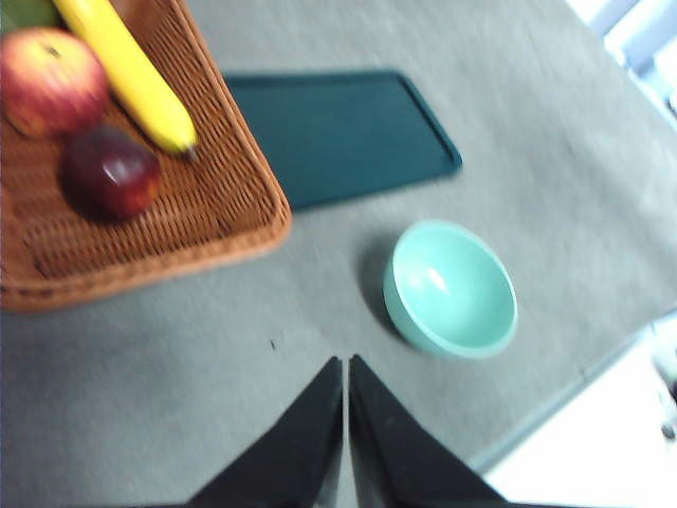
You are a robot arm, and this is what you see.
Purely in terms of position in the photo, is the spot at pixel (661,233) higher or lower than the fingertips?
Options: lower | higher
higher
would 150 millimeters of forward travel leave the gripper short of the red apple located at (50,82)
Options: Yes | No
Yes
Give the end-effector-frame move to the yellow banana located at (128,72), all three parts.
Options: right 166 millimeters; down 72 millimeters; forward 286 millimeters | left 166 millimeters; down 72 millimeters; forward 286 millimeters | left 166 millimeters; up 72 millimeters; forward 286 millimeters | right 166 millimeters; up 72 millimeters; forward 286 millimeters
left 166 millimeters; up 72 millimeters; forward 286 millimeters
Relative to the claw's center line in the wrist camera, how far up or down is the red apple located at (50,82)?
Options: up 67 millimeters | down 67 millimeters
up 67 millimeters
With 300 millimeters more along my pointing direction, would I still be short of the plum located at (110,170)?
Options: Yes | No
No
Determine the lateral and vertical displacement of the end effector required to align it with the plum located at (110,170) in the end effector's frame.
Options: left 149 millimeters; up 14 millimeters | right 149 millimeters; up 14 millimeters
left 149 millimeters; up 14 millimeters
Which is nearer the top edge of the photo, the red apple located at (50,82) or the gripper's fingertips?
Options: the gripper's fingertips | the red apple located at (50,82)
the red apple located at (50,82)
